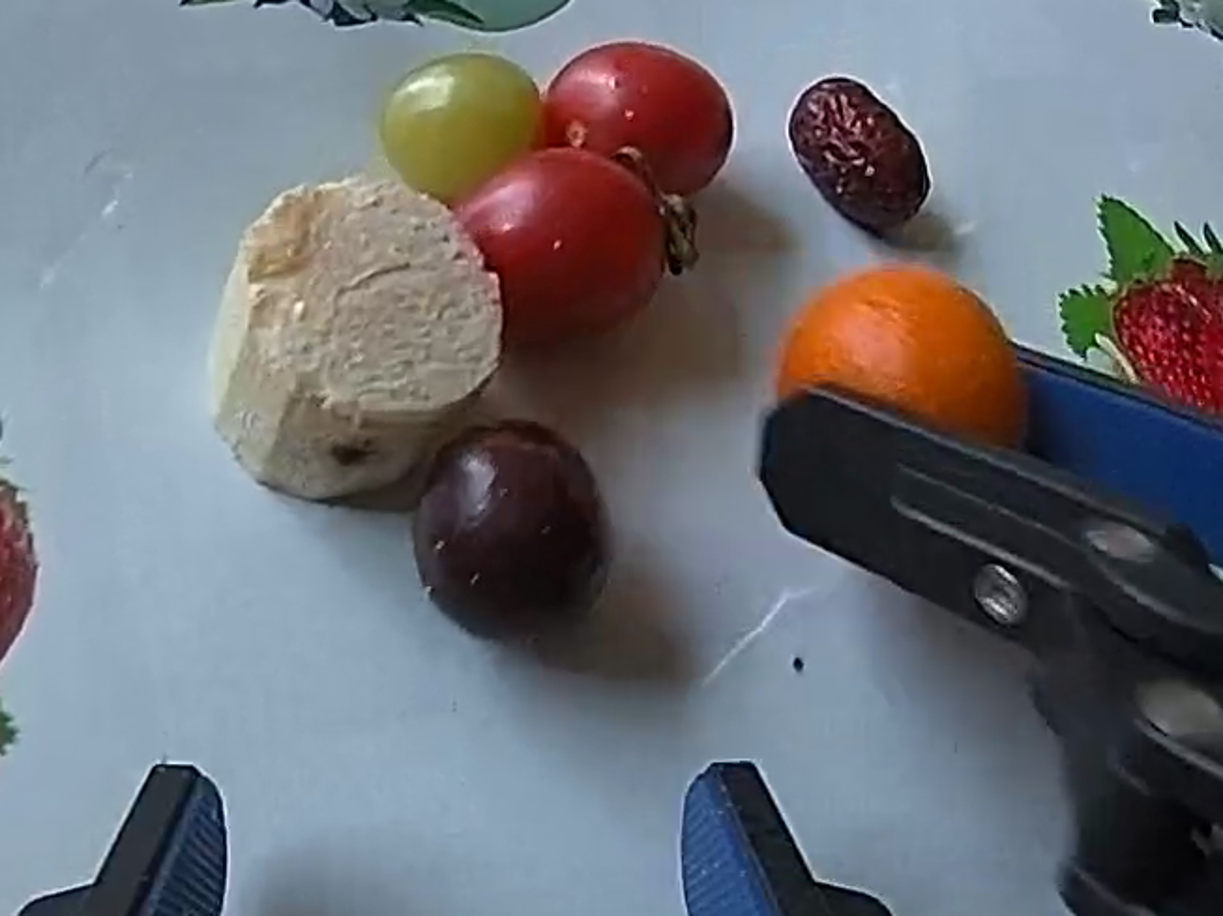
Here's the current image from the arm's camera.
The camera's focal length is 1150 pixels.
- Looking at the picture, what's the actual width of the brown round fruit seen at (512, 531)?
- 0.024 m
- I want the one farther from the camera, the brown round fruit seen at (512, 531) or the green grape seen at (461, 117).
A: the brown round fruit
B: the green grape
- B: the green grape
